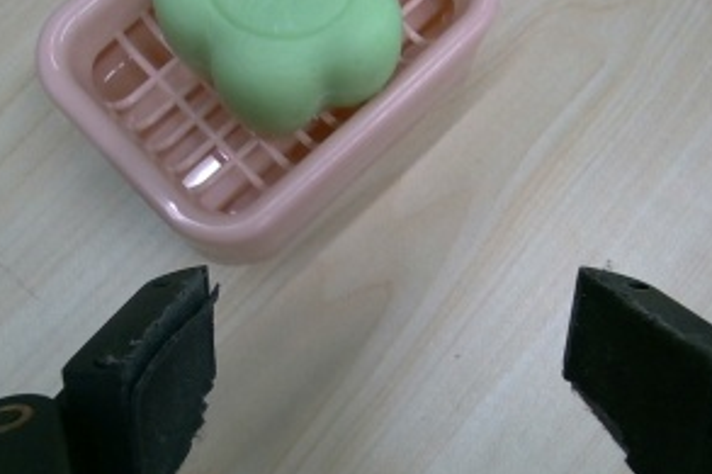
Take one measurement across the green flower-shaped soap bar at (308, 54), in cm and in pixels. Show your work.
Actual span ~ 5.6 cm
Edges: (178, 54), (397, 54)
Apparent span = 397 - 178 = 219 px
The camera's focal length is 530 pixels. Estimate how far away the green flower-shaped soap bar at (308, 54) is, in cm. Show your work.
Distance from the camera = focal length * actual span / apparent span = 530 * 5.6 / 219 = 13.6 cm
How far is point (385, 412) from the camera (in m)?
0.171
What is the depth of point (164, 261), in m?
0.170
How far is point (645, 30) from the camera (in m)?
0.191
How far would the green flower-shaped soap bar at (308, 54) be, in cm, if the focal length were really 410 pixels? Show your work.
Distance from the camera = focal length * actual span / apparent span = 410 * 5.6 / 219 = 10.5 cm
